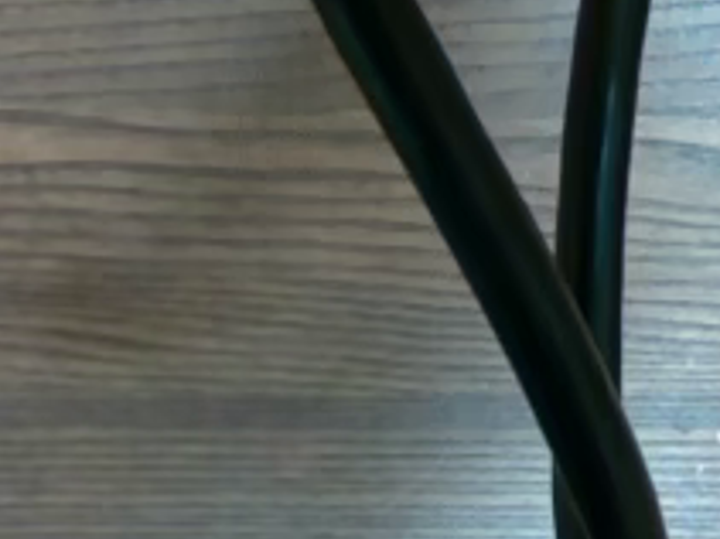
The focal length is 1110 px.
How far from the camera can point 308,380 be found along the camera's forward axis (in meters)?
0.296

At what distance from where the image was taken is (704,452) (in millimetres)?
285

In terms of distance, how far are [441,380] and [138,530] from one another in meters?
0.089

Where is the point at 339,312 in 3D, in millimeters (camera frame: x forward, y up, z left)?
(290, -11, 4)

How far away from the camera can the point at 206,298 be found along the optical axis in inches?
11.57

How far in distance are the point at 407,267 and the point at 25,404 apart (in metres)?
0.102

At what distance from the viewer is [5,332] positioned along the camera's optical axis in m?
0.304

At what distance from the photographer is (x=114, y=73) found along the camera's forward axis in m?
0.282

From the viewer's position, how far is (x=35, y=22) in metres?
0.282

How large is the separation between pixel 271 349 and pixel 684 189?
4.39 inches

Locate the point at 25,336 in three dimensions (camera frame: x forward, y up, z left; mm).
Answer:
(303, -16, 79)

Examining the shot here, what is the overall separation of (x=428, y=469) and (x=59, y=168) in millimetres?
116

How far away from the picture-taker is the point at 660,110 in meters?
0.264

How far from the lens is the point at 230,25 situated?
27.5 centimetres

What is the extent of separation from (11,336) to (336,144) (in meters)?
0.094

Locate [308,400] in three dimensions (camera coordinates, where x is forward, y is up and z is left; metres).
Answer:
(0.297, -0.033, 0.011)

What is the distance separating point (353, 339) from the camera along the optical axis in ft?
0.956

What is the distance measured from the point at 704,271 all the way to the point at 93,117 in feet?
0.499
